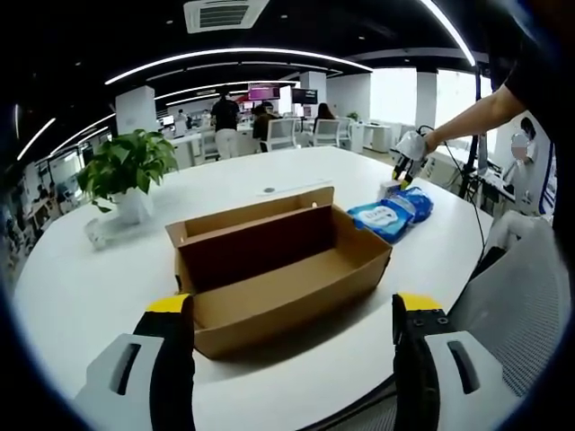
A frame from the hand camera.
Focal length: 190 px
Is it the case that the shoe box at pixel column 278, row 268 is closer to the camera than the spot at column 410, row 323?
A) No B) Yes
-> A) No
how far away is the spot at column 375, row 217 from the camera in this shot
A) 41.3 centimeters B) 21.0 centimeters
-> A) 41.3 centimeters
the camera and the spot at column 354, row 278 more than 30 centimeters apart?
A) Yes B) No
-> B) No
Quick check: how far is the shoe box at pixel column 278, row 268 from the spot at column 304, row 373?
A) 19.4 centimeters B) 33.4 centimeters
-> A) 19.4 centimeters
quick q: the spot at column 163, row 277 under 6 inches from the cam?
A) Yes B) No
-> B) No
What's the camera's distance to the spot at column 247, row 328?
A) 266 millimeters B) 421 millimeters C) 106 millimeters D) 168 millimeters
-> D) 168 millimeters
